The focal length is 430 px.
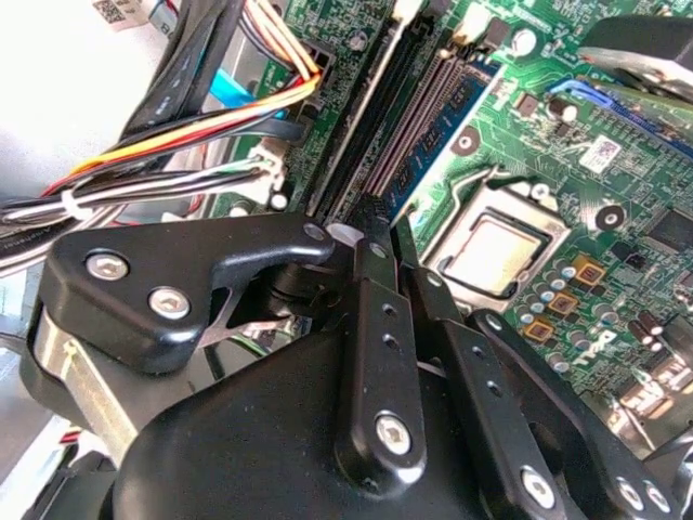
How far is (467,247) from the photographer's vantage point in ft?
0.614

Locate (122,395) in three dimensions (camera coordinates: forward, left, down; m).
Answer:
(0.068, 0.035, 0.022)

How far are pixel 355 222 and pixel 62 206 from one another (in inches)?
3.47

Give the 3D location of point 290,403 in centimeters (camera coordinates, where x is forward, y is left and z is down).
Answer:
(7.2, 0.9, 2.5)

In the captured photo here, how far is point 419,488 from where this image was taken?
0.067m

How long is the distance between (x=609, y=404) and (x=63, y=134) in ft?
1.015

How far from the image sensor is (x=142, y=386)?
2.78 inches

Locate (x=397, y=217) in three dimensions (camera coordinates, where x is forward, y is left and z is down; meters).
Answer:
(0.156, -0.019, -0.014)

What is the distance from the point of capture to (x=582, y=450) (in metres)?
0.090

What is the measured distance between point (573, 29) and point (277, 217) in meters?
0.124

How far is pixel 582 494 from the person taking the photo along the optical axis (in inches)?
3.35

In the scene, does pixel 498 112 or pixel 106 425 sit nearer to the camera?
pixel 106 425

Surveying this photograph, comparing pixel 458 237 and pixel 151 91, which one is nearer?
pixel 151 91

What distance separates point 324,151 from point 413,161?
34 mm

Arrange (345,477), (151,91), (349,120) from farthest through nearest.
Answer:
(349,120) > (151,91) > (345,477)

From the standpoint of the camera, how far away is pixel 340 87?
158mm

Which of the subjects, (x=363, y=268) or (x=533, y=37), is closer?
(x=363, y=268)

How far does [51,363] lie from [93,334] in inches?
0.56

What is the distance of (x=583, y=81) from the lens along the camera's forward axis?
142 mm

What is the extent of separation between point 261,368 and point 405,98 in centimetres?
12.1

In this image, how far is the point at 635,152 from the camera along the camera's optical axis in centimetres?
17.0

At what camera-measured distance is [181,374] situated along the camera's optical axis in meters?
0.076

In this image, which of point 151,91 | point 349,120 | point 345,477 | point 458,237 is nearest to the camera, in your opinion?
point 345,477
